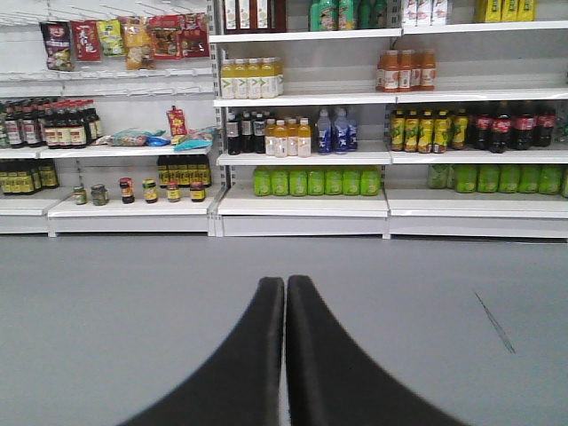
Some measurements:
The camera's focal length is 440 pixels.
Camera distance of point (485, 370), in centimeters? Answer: 137.3 cm
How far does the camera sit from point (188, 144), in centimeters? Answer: 227.0 cm
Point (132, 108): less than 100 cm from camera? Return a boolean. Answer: false
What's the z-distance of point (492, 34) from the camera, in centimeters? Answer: 219.6 cm
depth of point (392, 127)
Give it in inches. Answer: 88.5 in
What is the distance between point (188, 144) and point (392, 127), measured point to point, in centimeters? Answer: 105.1 cm
